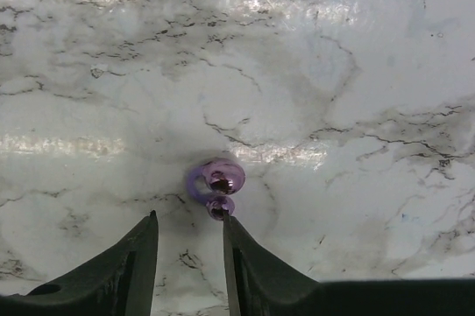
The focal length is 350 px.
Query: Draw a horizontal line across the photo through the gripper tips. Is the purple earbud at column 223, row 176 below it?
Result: no
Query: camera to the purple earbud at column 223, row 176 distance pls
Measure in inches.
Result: 6.1
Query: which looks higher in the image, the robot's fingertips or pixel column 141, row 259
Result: the robot's fingertips
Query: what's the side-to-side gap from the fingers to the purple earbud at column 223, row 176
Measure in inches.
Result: 0.6 to the right
